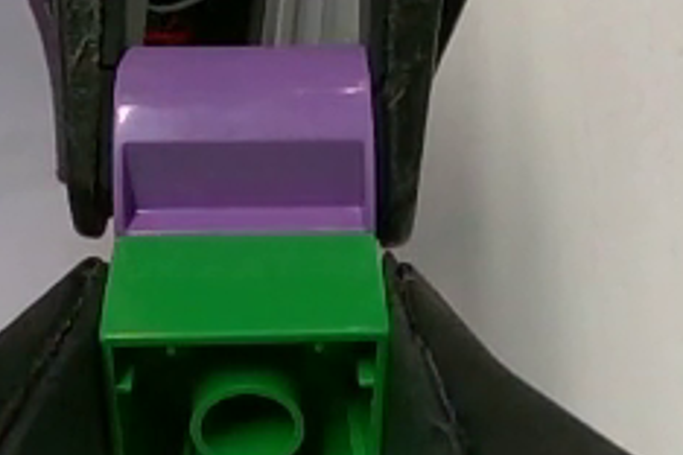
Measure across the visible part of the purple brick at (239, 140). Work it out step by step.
True size ≈ 3.1 cm
Edges: (115, 140), (372, 140)
Apparent size = 372 − 115 = 257 px
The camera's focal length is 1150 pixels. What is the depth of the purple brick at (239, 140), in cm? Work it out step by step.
Depth = focal length × true size ÷ apparent size = 1150 × 3.1 ÷ 257 = 13.9 cm
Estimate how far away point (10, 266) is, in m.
0.545
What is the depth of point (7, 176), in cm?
58.7
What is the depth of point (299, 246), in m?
0.134
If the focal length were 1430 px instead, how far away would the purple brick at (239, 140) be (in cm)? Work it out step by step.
Depth = focal length × true size ÷ apparent size = 1430 × 3.1 ÷ 257 = 17.2 cm
